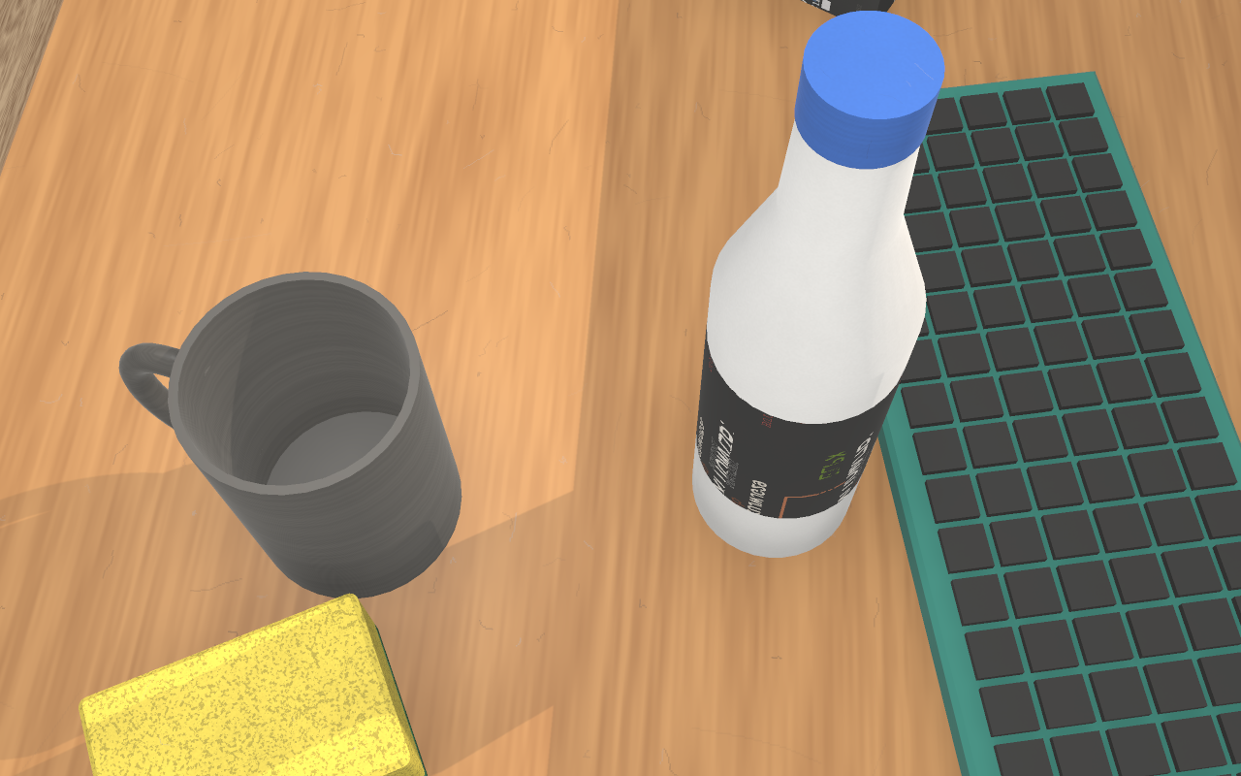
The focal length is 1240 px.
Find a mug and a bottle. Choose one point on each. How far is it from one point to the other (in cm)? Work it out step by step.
Mug: at (308, 418), depth ~ 47.3 cm
Bottle: at (817, 295), depth ~ 31.3 cm
Offset in the image plane ~ 17.2 cm
Depth offset = 47.3 - 31.3 = 16.0 cm
Straight-line distance = sqrt(offset in the image plane**2 + depth offset**2) = sqrt(17.2**2 + 16.0**2) = 23.5 cm
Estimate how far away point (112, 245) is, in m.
0.52
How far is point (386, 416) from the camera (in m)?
0.48
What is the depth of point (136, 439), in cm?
48.3
